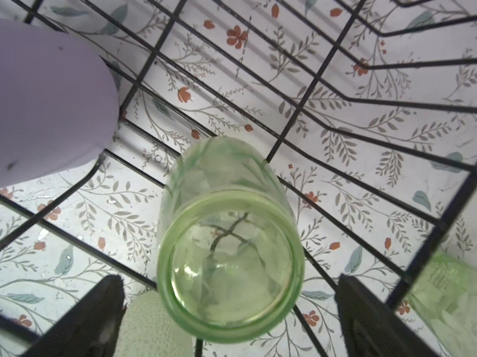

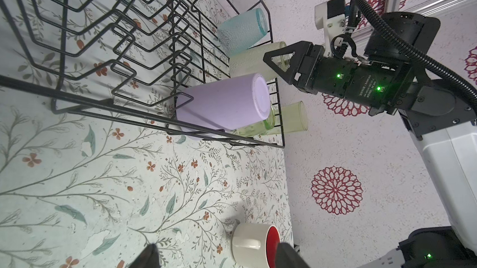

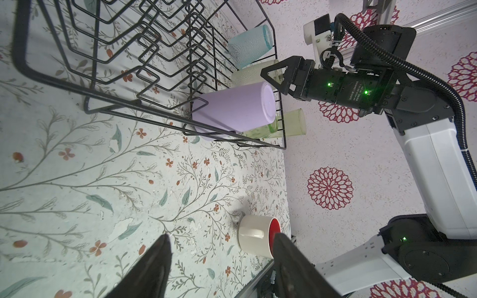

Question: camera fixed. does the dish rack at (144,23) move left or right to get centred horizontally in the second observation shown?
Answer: Right.

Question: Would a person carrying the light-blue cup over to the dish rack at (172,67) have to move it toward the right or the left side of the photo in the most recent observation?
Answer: Left.

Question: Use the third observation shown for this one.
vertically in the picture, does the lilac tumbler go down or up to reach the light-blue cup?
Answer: Up.

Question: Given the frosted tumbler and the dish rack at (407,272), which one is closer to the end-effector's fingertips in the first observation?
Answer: The frosted tumbler.

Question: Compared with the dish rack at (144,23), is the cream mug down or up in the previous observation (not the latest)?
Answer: Down.

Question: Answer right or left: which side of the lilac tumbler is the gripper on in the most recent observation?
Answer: Left.

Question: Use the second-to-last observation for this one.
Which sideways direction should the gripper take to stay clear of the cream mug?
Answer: Left.

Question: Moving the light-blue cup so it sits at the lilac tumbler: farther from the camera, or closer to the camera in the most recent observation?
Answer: Closer.

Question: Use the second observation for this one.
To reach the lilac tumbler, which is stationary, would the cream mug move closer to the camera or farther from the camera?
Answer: Closer.

